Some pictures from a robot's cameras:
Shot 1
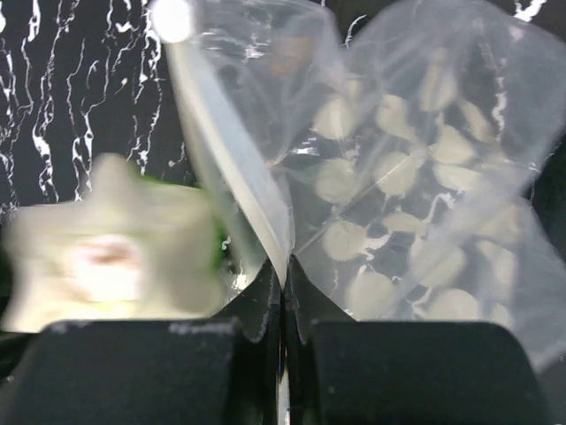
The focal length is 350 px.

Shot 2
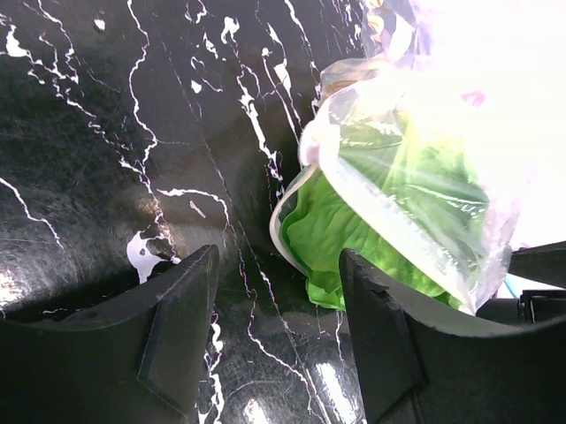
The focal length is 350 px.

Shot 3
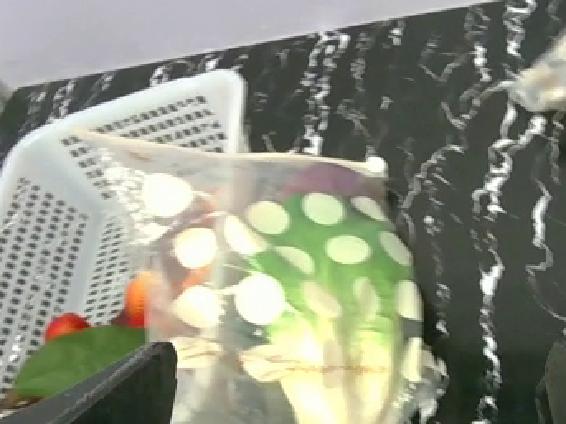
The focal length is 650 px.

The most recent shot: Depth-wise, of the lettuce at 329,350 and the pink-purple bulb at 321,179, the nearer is the lettuce.
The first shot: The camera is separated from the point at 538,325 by 0.241 m.
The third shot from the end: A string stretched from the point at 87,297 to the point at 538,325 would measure 0.280 m.
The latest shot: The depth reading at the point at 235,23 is 0.814 m.
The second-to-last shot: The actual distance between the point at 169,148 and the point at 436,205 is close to 0.133 m.
